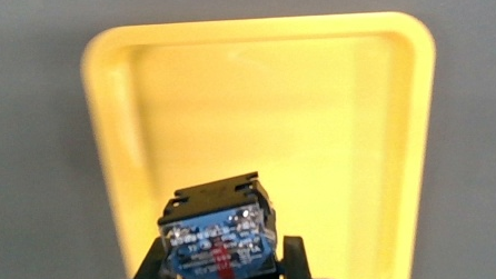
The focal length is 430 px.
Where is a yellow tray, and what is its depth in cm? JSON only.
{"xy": [315, 102], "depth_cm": 36.3}
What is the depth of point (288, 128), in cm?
37.3
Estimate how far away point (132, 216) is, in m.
0.39
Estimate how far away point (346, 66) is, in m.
0.35
